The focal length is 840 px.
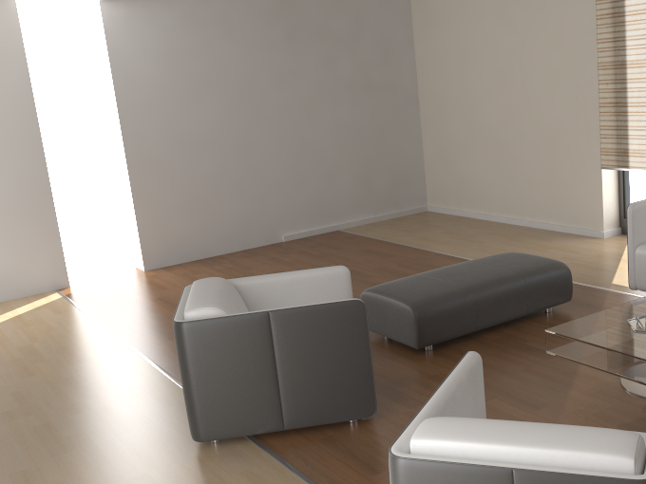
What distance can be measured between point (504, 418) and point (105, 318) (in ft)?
12.2

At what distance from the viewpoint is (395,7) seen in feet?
30.4

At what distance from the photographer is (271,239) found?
8875 millimetres

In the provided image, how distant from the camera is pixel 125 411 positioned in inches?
186

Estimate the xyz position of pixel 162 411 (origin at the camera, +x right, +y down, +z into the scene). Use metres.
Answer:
(-0.87, 0.93, 4.66)

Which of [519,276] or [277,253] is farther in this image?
[277,253]

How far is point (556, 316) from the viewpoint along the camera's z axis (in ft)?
17.9

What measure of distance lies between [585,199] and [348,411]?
4359 millimetres

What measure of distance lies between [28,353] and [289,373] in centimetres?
275

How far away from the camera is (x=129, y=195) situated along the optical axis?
8177mm

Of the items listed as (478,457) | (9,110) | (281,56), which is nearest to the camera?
(478,457)

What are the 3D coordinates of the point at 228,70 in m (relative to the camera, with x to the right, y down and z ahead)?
(-0.92, -1.68, 8.43)

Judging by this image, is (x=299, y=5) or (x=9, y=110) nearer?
(x=9, y=110)

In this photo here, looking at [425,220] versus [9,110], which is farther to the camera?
[425,220]

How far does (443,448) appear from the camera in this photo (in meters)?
2.33

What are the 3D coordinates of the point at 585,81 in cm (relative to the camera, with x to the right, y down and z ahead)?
(231, -142, 734)

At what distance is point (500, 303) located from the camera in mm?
5205

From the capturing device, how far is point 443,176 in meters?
9.44

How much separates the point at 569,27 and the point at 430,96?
7.27 feet

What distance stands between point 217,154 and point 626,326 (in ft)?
16.9

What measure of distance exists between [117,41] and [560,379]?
532 centimetres

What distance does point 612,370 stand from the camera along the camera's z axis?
13.0 feet

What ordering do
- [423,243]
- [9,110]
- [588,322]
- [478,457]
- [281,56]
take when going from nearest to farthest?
[478,457], [588,322], [9,110], [423,243], [281,56]
